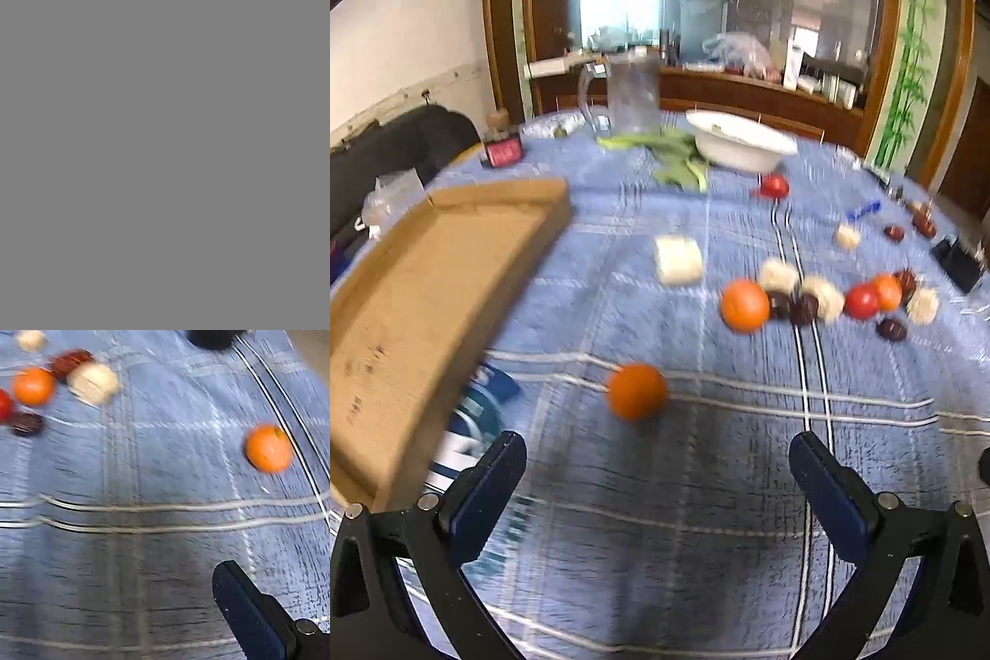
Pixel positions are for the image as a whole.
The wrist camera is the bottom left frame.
Input: Estimate how far from the lens the lone orange at (268, 449) is. Give it in millimetres.
Output: 207
Input: Depth of the spot at pixel (13, 518) from the viewer in millimetres?
Output: 174
Input: Let me know how far beyond the spot at pixel (115, 649) the spot at pixel (94, 467) sits along the viewing direction. Give it in millimetres.
Output: 54
Input: Need depth of the spot at pixel (56, 422) from the camera. Give it in millimetres.
Output: 216
Input: Report the depth value at the spot at pixel (55, 427). Give it in millimetres.
Output: 214
Input: What is the distance between the lone orange at (268, 449) and the spot at pixel (56, 422), measured point to point in millimetres?
Output: 162
